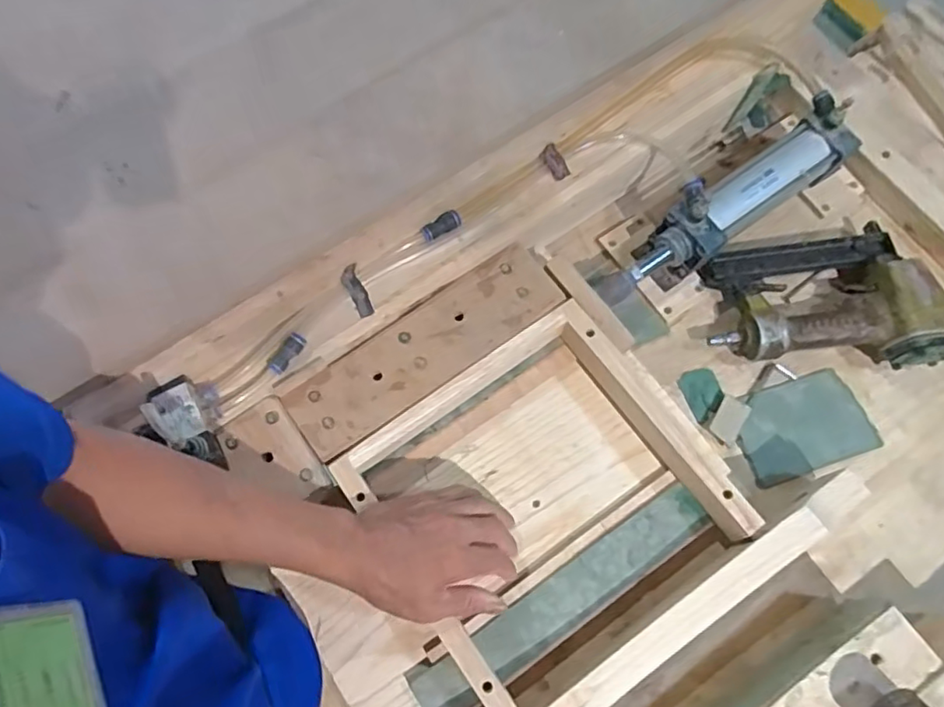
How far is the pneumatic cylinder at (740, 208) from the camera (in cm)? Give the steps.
Endpoints: (595, 291), (842, 114)
Actual span ≈ 32.0 cm
Span in pixels = √((842 − 595)² + (291 − 114)²) = 304 px
Focal length ≈ 600 px
Depth = focal length × actual span / span in pixels = 600 × 32.0 / 304 = 63.2 cm
